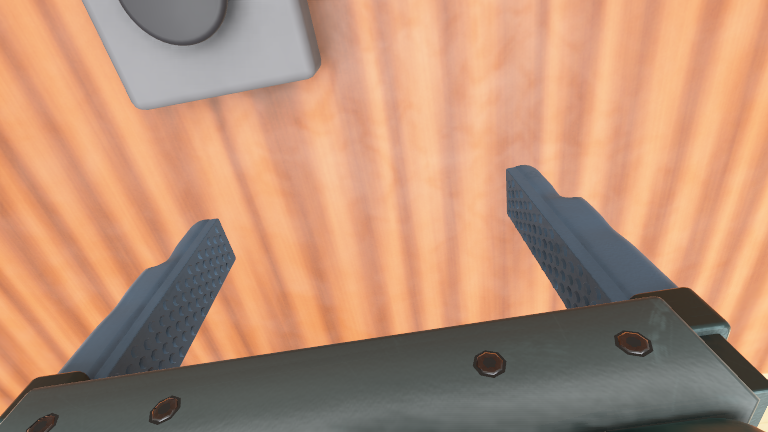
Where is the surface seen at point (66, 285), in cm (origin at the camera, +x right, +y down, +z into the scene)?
(-34.5, 7.5, 42.1)

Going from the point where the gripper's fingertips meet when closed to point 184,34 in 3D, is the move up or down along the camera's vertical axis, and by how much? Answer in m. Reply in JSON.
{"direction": "up", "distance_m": 0.113}

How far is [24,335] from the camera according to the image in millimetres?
454

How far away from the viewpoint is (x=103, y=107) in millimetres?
331

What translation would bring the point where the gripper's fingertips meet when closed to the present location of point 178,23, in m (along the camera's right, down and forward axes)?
(-0.118, -0.118, 0.086)

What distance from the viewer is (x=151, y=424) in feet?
0.192

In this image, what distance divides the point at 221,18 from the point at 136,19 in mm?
51

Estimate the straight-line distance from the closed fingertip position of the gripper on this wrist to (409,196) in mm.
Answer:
232

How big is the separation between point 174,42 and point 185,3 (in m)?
0.025

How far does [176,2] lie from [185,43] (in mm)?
23

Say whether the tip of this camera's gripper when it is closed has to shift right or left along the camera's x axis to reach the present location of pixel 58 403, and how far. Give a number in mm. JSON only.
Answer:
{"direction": "left", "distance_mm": 47}

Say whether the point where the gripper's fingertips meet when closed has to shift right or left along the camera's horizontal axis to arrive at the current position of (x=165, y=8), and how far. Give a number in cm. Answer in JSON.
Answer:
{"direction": "left", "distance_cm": 12.4}

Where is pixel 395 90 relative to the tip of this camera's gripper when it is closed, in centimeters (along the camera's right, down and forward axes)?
(1.8, -10.7, 17.9)

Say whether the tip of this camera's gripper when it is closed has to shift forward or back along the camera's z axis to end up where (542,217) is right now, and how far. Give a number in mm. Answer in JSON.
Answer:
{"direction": "back", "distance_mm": 39}

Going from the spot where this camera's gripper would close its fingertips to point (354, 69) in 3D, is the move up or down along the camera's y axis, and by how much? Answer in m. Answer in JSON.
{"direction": "up", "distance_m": 0.122}

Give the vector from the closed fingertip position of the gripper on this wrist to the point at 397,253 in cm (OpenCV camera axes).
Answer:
(2.2, 4.0, 26.1)

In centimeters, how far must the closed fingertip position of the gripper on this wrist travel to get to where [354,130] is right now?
21.0

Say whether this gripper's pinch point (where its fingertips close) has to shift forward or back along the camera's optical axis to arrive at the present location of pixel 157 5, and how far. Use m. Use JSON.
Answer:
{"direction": "forward", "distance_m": 0.081}

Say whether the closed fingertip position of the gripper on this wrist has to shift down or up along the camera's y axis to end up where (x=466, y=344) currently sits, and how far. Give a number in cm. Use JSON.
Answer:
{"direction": "down", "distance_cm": 2.0}

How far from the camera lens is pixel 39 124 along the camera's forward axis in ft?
1.104
